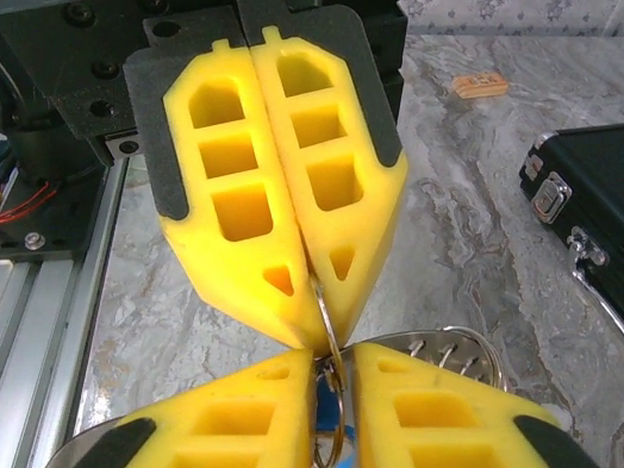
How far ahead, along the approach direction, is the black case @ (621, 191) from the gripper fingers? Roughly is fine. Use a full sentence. Counting only the direction the gripper points, the black case @ (621, 191) is ahead of the jaw tips by 25 cm.
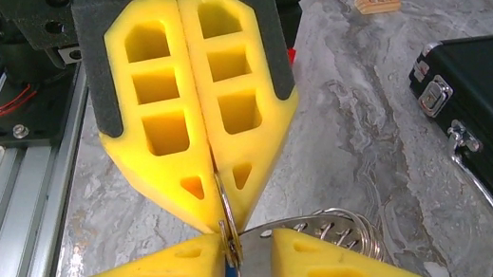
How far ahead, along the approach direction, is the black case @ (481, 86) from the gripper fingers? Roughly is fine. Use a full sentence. Counting only the direction the gripper points, the black case @ (481, 86) is ahead of the jaw tips by 25 cm.
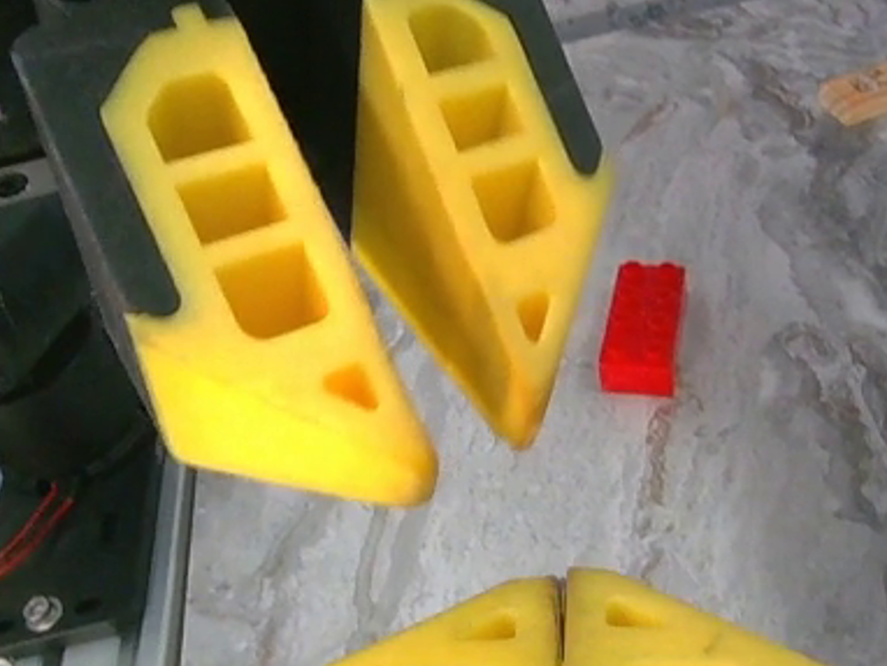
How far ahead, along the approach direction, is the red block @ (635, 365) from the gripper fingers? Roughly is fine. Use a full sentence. Counting only the direction the gripper points, the red block @ (635, 365) is ahead of the jaw tips by 26 cm.
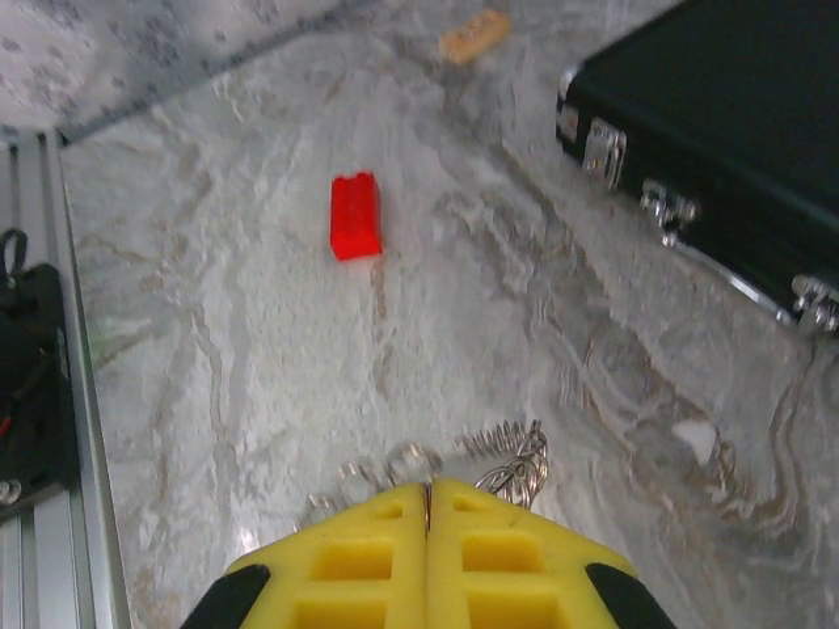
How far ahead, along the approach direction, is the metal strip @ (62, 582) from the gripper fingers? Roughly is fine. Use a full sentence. Counting only the direction the gripper points, the metal strip @ (62, 582) is ahead of the jaw tips by 12 cm.
